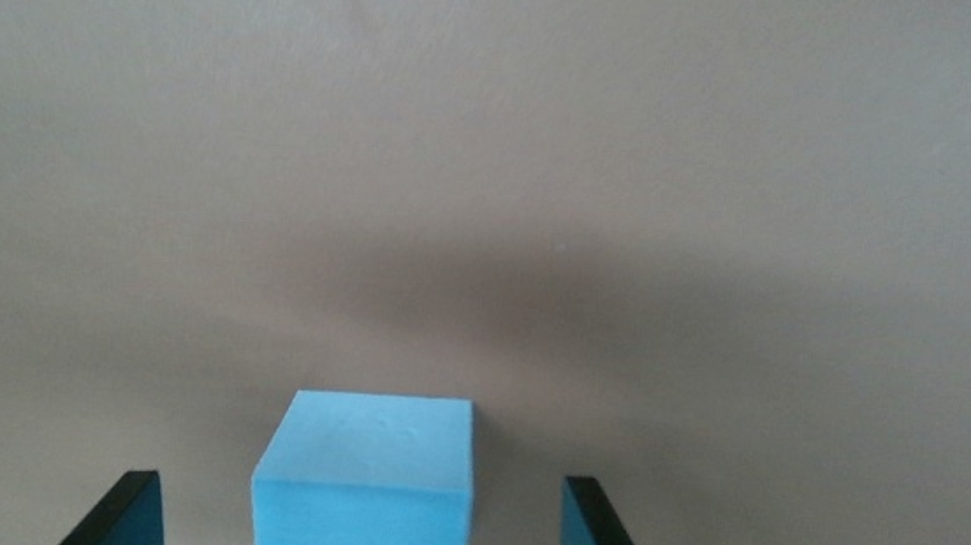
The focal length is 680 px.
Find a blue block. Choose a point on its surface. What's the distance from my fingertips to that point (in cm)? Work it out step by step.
Where the fingertips would meet: pixel (367, 489), depth ≈ 16.4 cm
Blue block: pixel (363, 486), depth ≈ 17.8 cm
Forward = object depth - fingertip depth = 17.8 - 16.4 = 1.4 cm
Right of the fingertips ≈ -0.2 cm
Down from the fingertips ≈ 0.4 cm
Distance = sqrt(forward^2 + right^2 + down^2) = sqrt(1.4^2 + (-0.2)^2 + 0.4^2) = 1.5 cm
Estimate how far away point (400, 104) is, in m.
0.220
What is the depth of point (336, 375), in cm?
23.8
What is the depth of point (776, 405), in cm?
22.9
